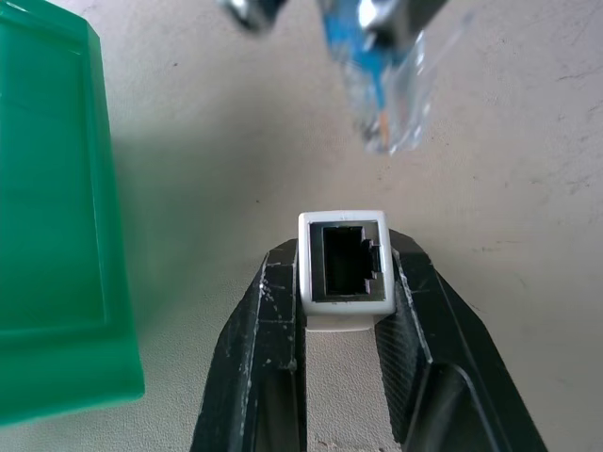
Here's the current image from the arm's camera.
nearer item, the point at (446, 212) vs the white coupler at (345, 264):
white coupler at (345, 264)
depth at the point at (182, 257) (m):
0.108
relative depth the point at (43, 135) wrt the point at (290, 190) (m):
-0.028
